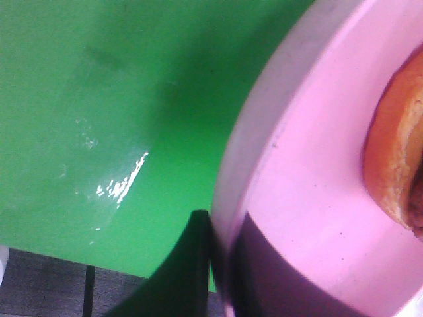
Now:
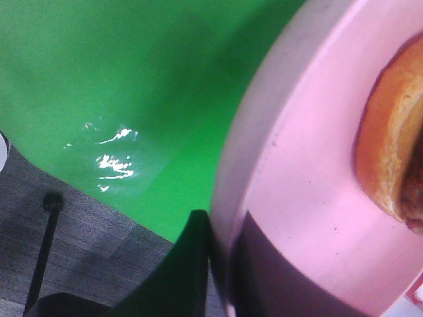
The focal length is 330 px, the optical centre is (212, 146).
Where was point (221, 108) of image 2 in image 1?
[148, 139]
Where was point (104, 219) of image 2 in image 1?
hidden
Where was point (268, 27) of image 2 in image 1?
[173, 41]
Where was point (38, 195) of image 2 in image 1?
hidden
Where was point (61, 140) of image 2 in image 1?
out of view
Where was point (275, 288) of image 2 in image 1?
on the gripper
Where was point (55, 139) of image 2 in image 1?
out of view
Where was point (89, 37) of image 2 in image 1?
out of view
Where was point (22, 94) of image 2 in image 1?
out of view
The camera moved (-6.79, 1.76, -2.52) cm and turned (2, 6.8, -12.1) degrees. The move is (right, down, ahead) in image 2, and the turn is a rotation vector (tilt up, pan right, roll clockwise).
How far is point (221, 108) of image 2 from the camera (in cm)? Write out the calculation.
Match in image 1: (148, 139)
Lens distortion: small
Corrected for the turn = (148, 139) rotated by (-2, -6.8, 12.1) degrees = (108, 133)
Disparity in x = 108 - 221 = -113 px
Pixels from centre = 108 - 212 = -104 px
Depth = (focal length × move right - pixels from centre × move ahead) / disparity = (330 × (-6.79) - (-104) × (-2.52)) / (-113) = (-2240.7 - 262.08) / (-113) = -2502.78 / (-113) = 22.1 cm
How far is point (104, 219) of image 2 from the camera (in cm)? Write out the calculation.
Match in image 1: hidden, so can't triangulate
Estimated depth ≈ 116.4 cm
